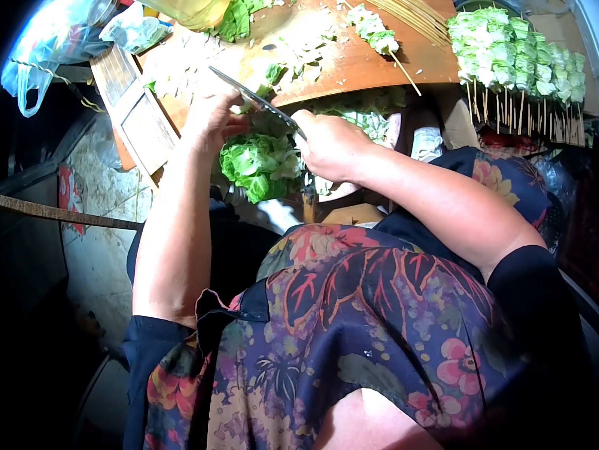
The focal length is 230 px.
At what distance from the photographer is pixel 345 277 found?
163 millimetres

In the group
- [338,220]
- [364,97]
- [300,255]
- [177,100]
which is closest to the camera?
[300,255]

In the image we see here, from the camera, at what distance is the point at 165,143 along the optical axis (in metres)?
0.36

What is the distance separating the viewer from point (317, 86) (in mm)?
329

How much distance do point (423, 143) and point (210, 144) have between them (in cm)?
51.4

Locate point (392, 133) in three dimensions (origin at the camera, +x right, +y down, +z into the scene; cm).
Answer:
(20.0, -20.0, 44.7)

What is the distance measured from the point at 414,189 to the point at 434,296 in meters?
0.11

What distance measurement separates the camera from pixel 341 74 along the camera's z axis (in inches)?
12.53

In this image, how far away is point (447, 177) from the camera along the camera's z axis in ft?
0.65

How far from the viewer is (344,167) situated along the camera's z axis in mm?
254

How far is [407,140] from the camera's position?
586 millimetres

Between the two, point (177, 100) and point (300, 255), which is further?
point (177, 100)

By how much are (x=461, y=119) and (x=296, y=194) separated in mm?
427

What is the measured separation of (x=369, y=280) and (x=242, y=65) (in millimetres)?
382

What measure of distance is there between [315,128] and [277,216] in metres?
0.47

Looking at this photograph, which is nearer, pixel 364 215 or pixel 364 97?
pixel 364 97

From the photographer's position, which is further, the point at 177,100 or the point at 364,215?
the point at 364,215

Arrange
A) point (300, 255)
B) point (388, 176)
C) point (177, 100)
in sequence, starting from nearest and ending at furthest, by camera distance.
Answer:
point (388, 176) < point (300, 255) < point (177, 100)

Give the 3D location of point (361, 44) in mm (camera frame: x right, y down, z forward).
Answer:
(95, -304, 290)

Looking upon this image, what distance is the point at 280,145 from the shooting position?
1.478ft

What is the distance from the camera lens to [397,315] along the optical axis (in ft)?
0.47

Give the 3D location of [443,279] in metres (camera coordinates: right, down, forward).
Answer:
(0.111, 0.044, 0.151)

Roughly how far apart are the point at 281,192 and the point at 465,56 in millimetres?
449
